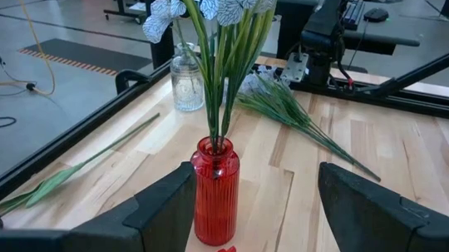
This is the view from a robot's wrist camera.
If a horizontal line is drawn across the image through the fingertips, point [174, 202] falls below it.
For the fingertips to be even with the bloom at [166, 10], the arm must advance 0.135 m.
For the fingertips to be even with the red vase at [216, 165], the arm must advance 0.131 m.
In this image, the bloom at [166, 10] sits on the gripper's left.
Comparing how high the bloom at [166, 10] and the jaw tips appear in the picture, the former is higher.
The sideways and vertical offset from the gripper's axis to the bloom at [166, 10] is 0.064 m to the left and 0.069 m up.
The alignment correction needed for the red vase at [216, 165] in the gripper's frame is 0.028 m to the left and 0.067 m down.
